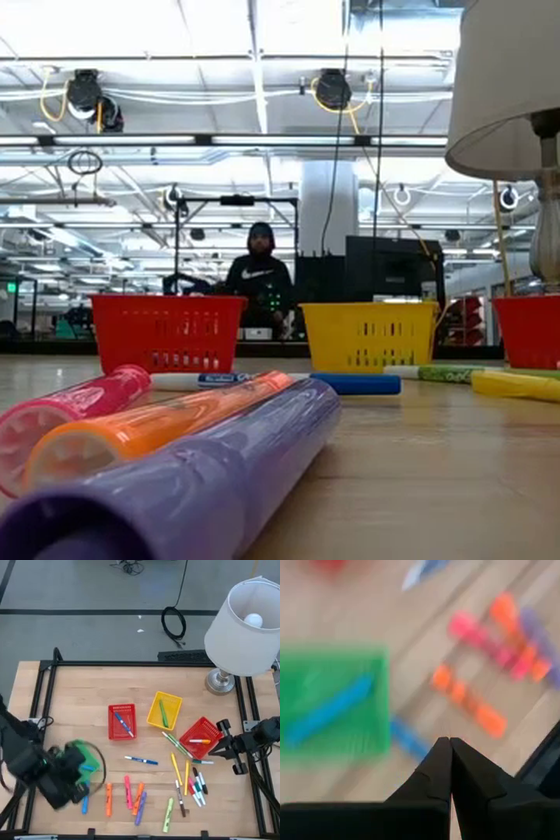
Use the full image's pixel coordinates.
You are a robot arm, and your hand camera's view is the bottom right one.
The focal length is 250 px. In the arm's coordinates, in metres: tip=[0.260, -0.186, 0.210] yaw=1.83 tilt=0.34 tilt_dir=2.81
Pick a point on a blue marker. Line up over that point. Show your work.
Blue marker: pixel (329, 710)
Spot straight below the gripper: (398, 705)
Offset right in the image ~ -0.085 m
Offset up in the image ~ -0.003 m
Image right, in the arm's axes = (cos(yaw), sin(yaw)) = (cos(1.83), sin(1.83)) = (-0.256, 0.967)
Image up, in the arm's axes = (-sin(yaw), cos(yaw)) = (-0.967, -0.256)
Move = offset right * image right + offset up * image up = -0.085 * (-0.256, 0.967) + (-0.003) * (-0.967, -0.256) = (0.025, -0.081) m
New position = tip + move = (0.260, -0.186) + (0.025, -0.081) = (0.285, -0.267) m
Length of the move = sqrt(0.025**2 + (-0.081)**2) = 0.085 m
Lined up before moving (within 0.02 m)? 0.085 >= 0.02, so no
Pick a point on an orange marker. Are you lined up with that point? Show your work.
Orange marker: pixel (467, 700)
Spot straight below the gripper: (398, 705)
Offset right in the image ~ 0.091 m
Offset up in the image ~ 0.006 m
Image right, in the arm's axes = (cos(yaw), sin(yaw)) = (cos(1.83), sin(1.83)) = (-0.256, 0.967)
Image up, in the arm's axes = (-sin(yaw), cos(yaw)) = (-0.967, -0.256)
Move = offset right * image right + offset up * image up = 0.091 * (-0.256, 0.967) + 0.006 * (-0.967, -0.256) = (-0.029, 0.086) m
New position = tip + move = (0.260, -0.186) + (-0.029, 0.086) = (0.231, -0.100) m
Length of the move = sqrt((-0.029)**2 + 0.086**2) = 0.091 m
Lined up (within 0.02 m)? 0.091 >= 0.02, so no
